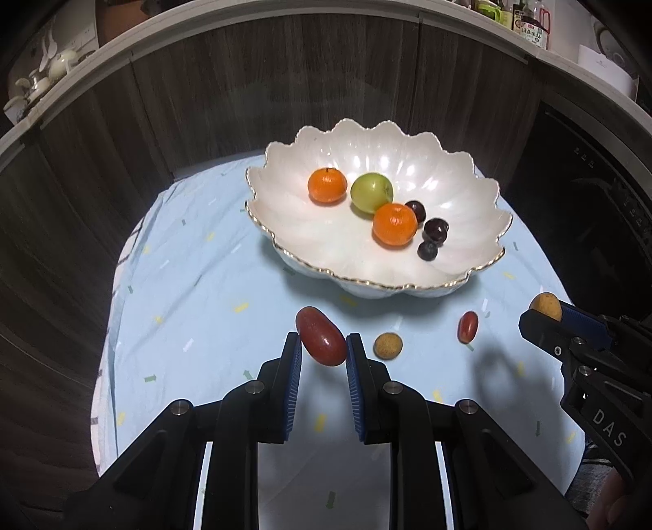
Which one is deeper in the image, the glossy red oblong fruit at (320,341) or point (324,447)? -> Point (324,447) sits farther back.
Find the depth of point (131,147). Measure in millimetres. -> Roughly 403 millimetres from the viewpoint.
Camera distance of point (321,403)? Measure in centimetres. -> Roughly 17.8 centimetres from the viewpoint.
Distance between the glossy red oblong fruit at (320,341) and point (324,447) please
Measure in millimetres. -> Looks like 105 millimetres.
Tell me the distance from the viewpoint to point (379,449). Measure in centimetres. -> 15.3 centimetres or so.
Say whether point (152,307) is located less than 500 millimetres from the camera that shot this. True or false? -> true
